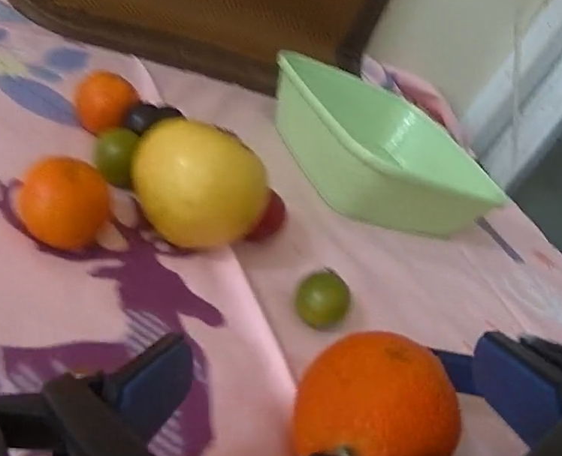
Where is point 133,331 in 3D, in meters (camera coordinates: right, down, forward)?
(-0.059, 0.041, 0.214)

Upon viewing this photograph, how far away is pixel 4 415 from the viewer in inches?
3.43

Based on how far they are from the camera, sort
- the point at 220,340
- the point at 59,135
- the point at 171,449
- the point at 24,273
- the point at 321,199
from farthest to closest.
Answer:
the point at 321,199
the point at 59,135
the point at 220,340
the point at 24,273
the point at 171,449

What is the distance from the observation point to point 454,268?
40.1 centimetres

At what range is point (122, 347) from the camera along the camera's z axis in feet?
0.67

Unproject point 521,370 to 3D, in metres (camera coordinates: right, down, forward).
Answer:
(0.054, 0.033, 0.116)

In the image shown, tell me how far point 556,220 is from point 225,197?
58.1cm

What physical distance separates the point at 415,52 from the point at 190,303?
1.761 ft

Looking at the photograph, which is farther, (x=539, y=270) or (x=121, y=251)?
(x=539, y=270)

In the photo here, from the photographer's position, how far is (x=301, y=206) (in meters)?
0.36

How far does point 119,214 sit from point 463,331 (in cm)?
22.0

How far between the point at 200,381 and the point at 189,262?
0.07 metres

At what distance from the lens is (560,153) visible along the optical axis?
0.68 meters

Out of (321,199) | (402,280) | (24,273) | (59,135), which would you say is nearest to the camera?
(24,273)

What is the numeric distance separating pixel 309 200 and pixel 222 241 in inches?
4.81

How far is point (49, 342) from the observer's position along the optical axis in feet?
0.62

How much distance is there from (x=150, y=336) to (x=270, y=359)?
5.3 centimetres

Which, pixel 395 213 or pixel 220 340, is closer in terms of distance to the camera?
pixel 220 340

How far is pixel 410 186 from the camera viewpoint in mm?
356

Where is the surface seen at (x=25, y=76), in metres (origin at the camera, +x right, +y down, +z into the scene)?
(-0.160, -0.091, 0.312)

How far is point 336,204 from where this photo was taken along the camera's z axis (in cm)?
37.5

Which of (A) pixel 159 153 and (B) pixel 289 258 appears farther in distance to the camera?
(B) pixel 289 258

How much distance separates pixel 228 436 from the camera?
19.7 centimetres
